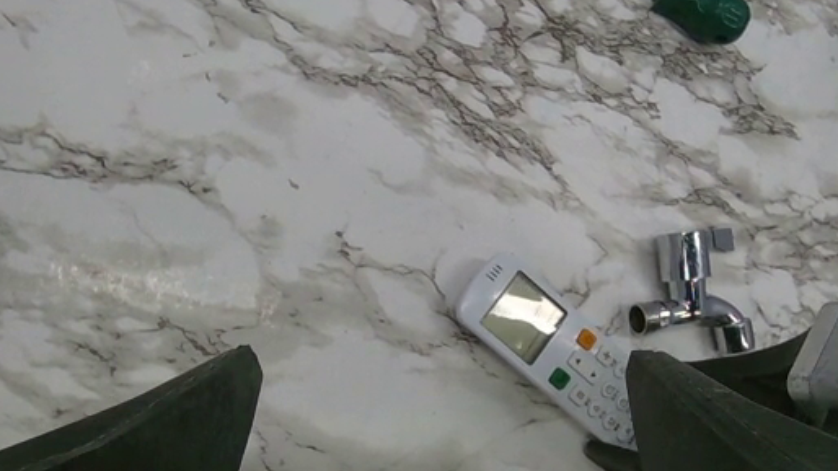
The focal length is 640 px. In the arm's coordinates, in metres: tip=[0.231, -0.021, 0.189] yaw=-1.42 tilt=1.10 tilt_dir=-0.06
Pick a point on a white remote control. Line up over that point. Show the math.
White remote control: at (511, 310)
Spot straight below the gripper: (327, 387)
Offset right in the picture: about 0.089 m
Offset up in the picture: about 0.039 m
Picture right, in the arm's axes = (cos(yaw), sin(yaw)) = (cos(-1.42), sin(-1.42)) = (0.150, -0.989)
Picture up, in the arm's axes = (-sin(yaw), cos(yaw)) = (0.989, 0.150)
Move = offset right * picture right + offset up * picture up = 0.089 * (0.150, -0.989) + 0.039 * (0.989, 0.150) = (0.052, -0.082) m
Target = tip + move = (0.231, -0.021) + (0.052, -0.082) = (0.283, -0.103) m
Distance to move = sqrt(0.052^2 + (-0.082)^2) = 0.097 m
Lined up already (within 0.02 m)? 0.097 >= 0.02, so no
